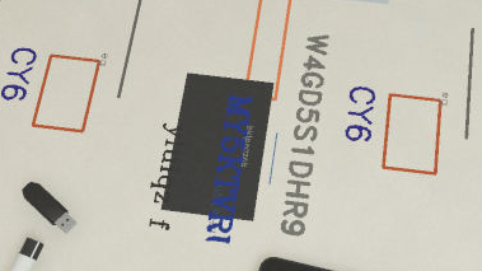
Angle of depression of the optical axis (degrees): 67 degrees
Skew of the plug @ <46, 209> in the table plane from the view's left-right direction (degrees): 43 degrees
